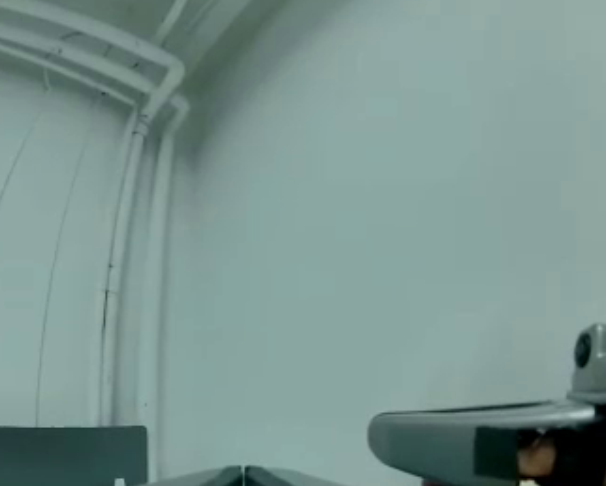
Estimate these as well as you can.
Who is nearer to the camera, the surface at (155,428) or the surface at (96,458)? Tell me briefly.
Looks like the surface at (96,458).
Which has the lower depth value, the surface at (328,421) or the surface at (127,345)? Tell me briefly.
The surface at (328,421), by the look of it.
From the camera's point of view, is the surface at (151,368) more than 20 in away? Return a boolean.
True
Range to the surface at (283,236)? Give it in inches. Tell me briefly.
I'd say 42.0 in.
